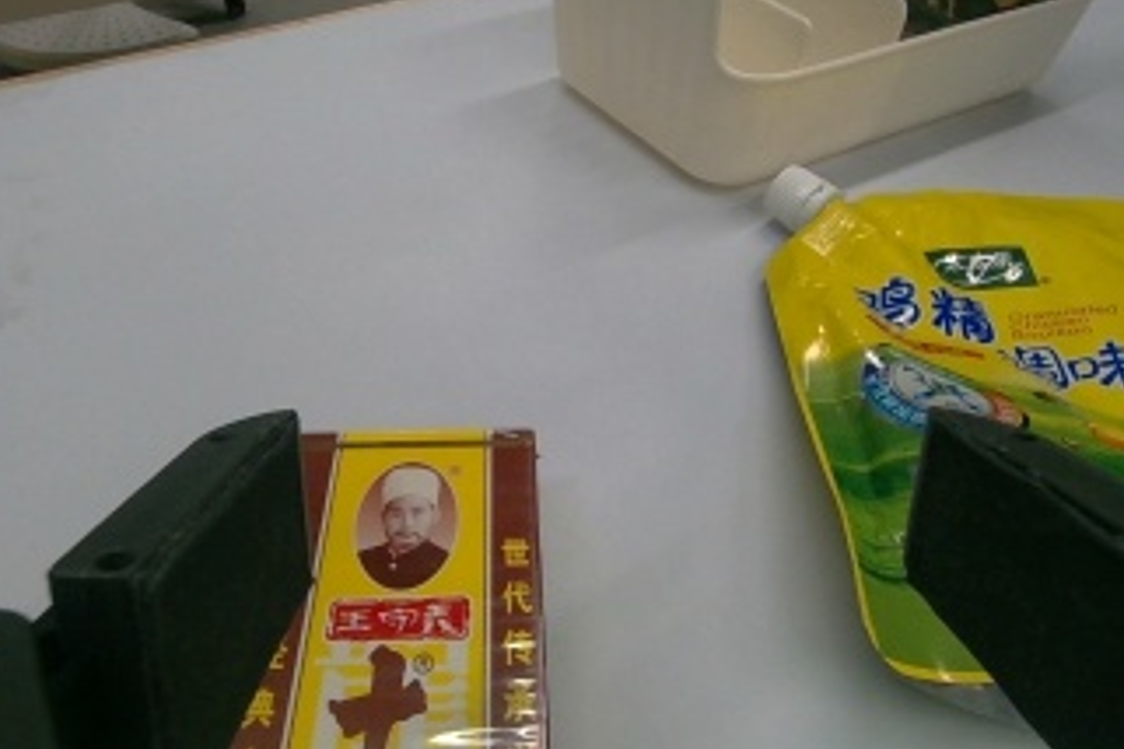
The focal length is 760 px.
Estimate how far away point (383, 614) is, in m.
0.15
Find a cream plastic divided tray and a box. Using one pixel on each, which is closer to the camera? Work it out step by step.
Cream plastic divided tray: at (754, 78), depth ≈ 25.8 cm
Box: at (393, 726), depth ≈ 13.6 cm
Comparison: 13.6 < 25.8
Closer: box
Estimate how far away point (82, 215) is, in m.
0.29
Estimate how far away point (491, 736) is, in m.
0.14
